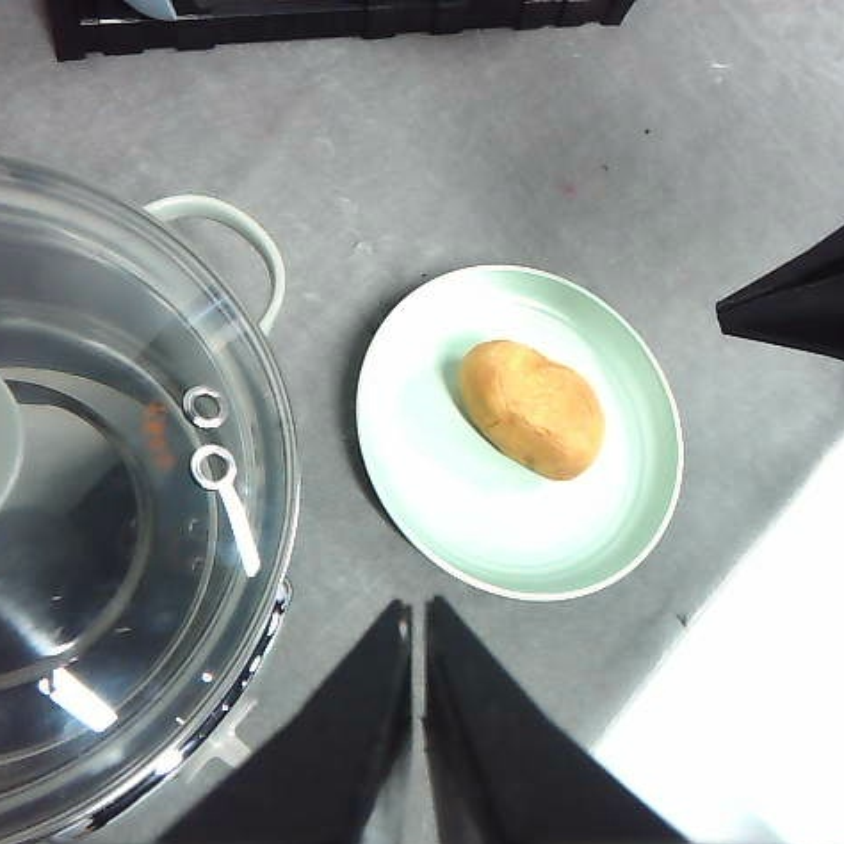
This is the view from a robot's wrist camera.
will need to grip the orange-brown potato at (535, 408), how wide is it
(in mm)
Probably around 59 mm.
Need the orange-brown potato at (535, 408)'s length. (in mm)
I make the orange-brown potato at (535, 408) about 91 mm.
